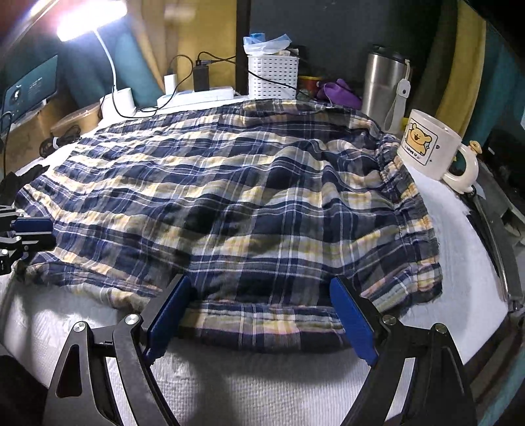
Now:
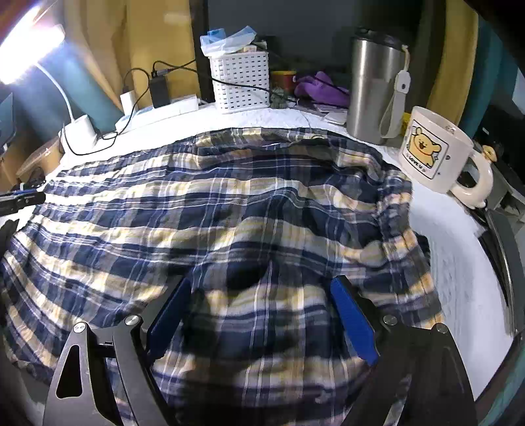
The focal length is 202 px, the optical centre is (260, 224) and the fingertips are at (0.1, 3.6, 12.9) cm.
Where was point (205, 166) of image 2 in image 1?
[250, 125]
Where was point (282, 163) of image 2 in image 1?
[308, 127]
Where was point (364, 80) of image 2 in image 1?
[373, 86]
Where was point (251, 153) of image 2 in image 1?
[286, 118]
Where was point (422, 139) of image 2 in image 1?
[417, 132]
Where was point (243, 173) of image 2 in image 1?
[280, 132]
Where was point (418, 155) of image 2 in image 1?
[413, 146]
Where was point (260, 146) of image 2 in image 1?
[294, 113]
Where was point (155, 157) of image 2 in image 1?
[206, 115]
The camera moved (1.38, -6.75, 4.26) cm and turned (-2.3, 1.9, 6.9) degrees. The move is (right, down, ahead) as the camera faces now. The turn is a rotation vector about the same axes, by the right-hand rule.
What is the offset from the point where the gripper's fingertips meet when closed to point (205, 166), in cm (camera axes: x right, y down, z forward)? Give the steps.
In image 1: (250, 125)
Lens distortion: too large to triangulate
Estimated depth ≈ 15.6 cm
Right of the camera ≈ -4.5 cm
Down from the camera ≈ -4.7 cm
Offset = (right, down, depth) - fingertips = (-4.5, -4.7, 15.6) - (0.1, 3.6, 12.9) = (-4.6, -8.3, 2.7) cm
If I closed now, would that point be between the fingertips? no
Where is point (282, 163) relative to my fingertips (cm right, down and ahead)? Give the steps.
In image 1: (308, 127)
Lens distortion: too large to triangulate
Estimated depth ≈ 14.2 cm
Right of the camera = (x - centre x) * depth / focal length = (282 - 260) * 14.2 / 202 = 1.5 cm
Down from the camera = (y - centre y) * depth / focal length = (163 - 224) * 14.2 / 202 = -4.3 cm
Offset = (right, down, depth) - fingertips = (1.5, -4.3, 14.2) - (0.1, 3.6, 12.9) = (1.4, -7.9, 1.3) cm
If I closed now, would that point be between the fingertips? no
